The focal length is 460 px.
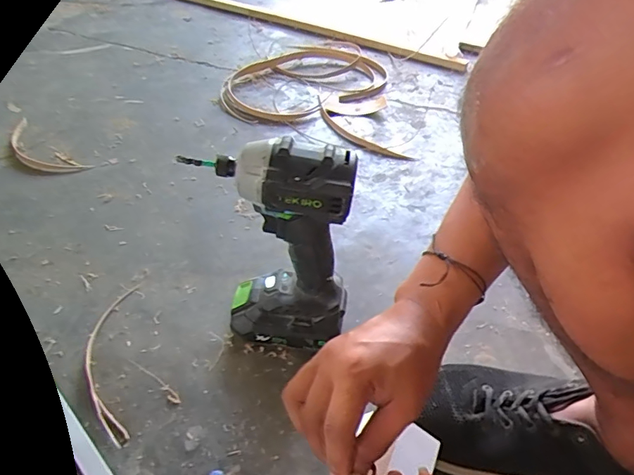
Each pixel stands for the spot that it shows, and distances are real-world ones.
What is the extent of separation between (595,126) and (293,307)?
0.362 metres

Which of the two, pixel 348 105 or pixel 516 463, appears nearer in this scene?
pixel 516 463

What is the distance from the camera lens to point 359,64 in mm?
1042

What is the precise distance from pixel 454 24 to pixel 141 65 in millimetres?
1121

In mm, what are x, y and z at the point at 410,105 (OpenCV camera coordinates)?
(193, -272, 958)

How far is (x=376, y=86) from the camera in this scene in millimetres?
1010

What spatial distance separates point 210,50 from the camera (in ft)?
3.648

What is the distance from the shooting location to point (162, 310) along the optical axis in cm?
54.8

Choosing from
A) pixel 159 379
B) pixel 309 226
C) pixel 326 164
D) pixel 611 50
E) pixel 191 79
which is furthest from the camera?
pixel 191 79

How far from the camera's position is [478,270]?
1.137 feet

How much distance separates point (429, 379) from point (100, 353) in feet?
1.184

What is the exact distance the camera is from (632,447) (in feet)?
1.168

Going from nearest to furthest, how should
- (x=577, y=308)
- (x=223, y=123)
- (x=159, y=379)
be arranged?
(x=577, y=308)
(x=159, y=379)
(x=223, y=123)

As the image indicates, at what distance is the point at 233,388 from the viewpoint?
481 millimetres

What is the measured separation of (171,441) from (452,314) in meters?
0.292

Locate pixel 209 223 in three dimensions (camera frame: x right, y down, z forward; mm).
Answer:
(-152, -19, 658)

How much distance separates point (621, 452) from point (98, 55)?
45.43 inches

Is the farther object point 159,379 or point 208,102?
point 208,102

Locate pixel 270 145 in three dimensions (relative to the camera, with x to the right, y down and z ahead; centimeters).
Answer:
(-3.8, -7.5, 37.9)

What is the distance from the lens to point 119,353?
0.503 m

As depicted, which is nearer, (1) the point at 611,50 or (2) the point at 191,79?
(1) the point at 611,50

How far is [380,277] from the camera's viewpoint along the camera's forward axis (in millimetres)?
609

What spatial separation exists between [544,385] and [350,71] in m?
0.792
